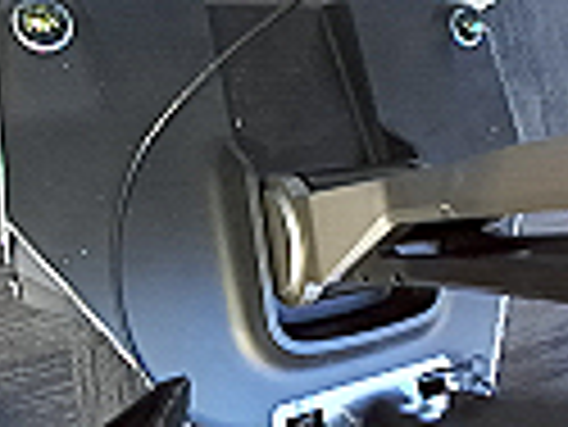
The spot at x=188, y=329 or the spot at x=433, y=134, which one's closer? the spot at x=188, y=329
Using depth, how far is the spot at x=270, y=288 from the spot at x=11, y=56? approx. 0.329 m
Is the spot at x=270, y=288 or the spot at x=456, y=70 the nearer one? the spot at x=270, y=288
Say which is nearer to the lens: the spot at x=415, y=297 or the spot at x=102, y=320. the spot at x=102, y=320
